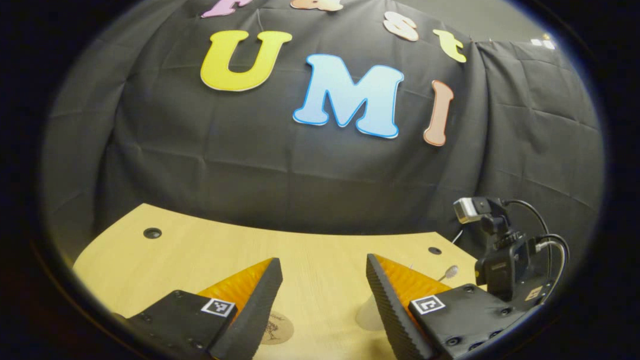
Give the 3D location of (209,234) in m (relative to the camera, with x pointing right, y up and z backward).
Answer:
(-0.337, -0.191, -0.486)

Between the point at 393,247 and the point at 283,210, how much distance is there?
1.482ft

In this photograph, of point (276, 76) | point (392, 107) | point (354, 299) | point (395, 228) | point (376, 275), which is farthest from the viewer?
point (395, 228)

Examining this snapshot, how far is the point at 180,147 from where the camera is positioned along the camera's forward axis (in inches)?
23.59

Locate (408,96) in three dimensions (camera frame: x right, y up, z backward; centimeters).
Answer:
(39.4, 41.8, -70.4)

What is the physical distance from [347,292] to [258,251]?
0.270m

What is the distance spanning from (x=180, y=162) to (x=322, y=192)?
1.981 feet

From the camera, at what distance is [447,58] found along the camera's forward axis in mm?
683

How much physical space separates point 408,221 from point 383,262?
0.835 metres

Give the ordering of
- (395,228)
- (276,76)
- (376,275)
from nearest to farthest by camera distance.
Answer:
(376,275)
(276,76)
(395,228)

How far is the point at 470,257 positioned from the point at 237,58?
52.86 inches

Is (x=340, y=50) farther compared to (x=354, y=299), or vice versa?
(x=340, y=50)

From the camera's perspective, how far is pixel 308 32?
1.895 ft

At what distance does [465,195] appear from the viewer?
2.888 ft

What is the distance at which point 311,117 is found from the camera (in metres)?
0.677

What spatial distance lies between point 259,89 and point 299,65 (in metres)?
0.194

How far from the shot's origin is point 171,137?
57.9cm

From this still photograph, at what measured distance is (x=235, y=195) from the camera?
683 millimetres

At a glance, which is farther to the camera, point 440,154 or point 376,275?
point 440,154

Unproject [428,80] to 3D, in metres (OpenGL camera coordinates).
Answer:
(0.542, 0.558, -0.702)

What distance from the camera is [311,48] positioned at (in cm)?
60.5

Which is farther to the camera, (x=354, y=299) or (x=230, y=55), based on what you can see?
(x=230, y=55)

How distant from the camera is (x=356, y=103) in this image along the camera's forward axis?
2.264ft
